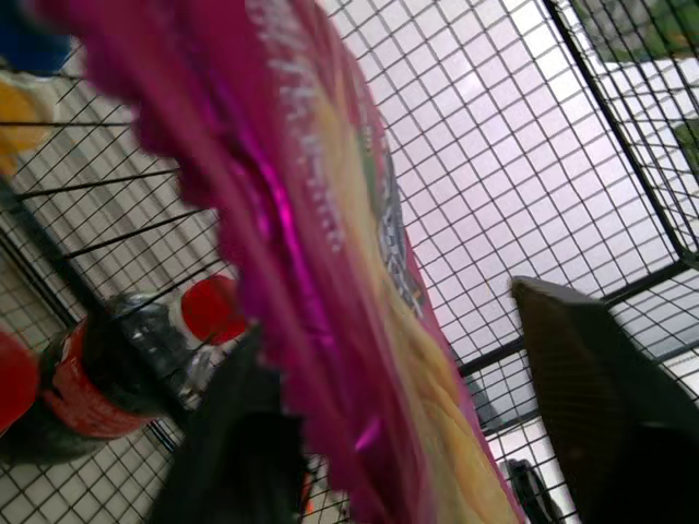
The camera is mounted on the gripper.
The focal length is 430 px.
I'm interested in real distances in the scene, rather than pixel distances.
point-to-point distance the spot at pixel <553, 301>–the spot at pixel <599, 377> = 2 cm.
distance the spot at pixel <587, 320> to the spot at pixel <299, 480> = 6 cm.
depth reading for the spot at pixel <587, 320> = 7 cm.
deeper of the spot at pixel <553, 301> and the spot at pixel <140, 21> = The spot at pixel <553, 301>.
the spot at pixel <590, 346> camera depth = 7 cm.
the spot at pixel <599, 377> distance to camera = 7 cm.
